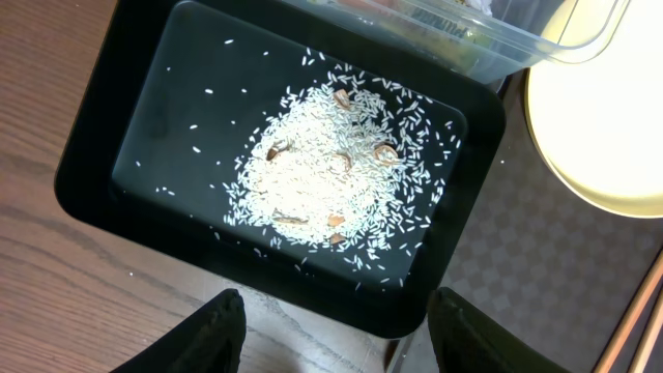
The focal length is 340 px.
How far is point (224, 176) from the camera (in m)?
0.263
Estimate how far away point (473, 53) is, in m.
0.197
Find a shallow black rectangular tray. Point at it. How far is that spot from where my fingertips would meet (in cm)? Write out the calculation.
Where the fingertips would meet: at (330, 306), depth ≈ 9.5 cm
Shallow black rectangular tray: at (102, 195), depth ≈ 25.8 cm
Ahead = object depth - fingertip depth = 25.8 - 9.5 = 16.3 cm
Right of the fingertips ≈ -17.8 cm
Down from the fingertips ≈ -2.7 cm
Total distance = √(ahead² + right² + down²) = √(16.3² + (-17.8)² + (-2.7)²) = 24.3 cm
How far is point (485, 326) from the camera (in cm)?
6.8
